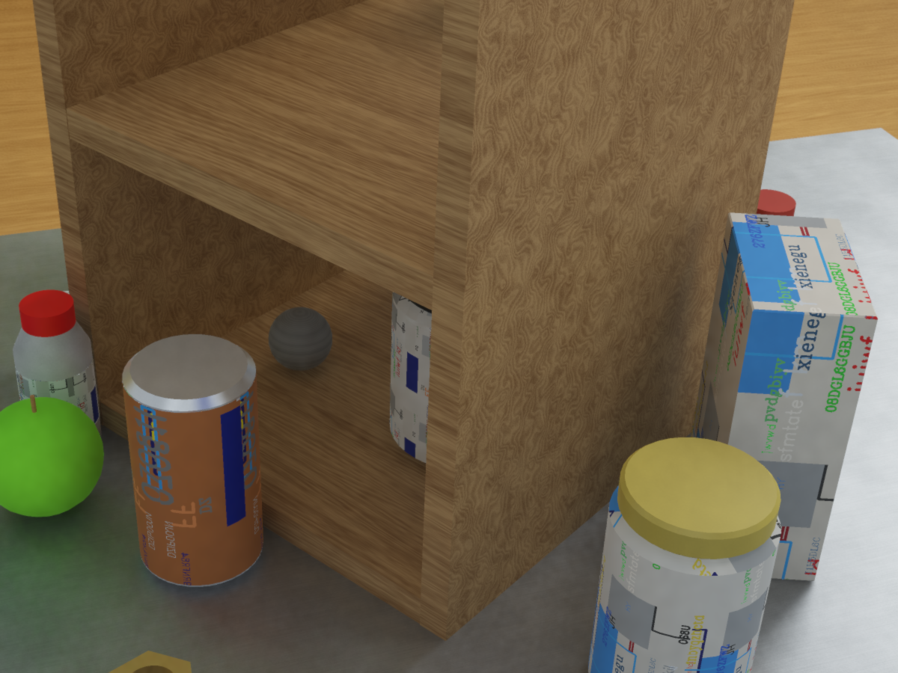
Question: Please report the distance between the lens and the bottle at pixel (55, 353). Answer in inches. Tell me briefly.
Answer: The bottle at pixel (55, 353) is at a depth of 31.4 inches.

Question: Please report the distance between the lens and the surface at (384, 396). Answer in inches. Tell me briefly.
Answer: The surface at (384, 396) is at a depth of 34.3 inches.

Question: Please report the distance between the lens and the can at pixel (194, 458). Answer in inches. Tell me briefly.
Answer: The can at pixel (194, 458) is at a depth of 27.4 inches.

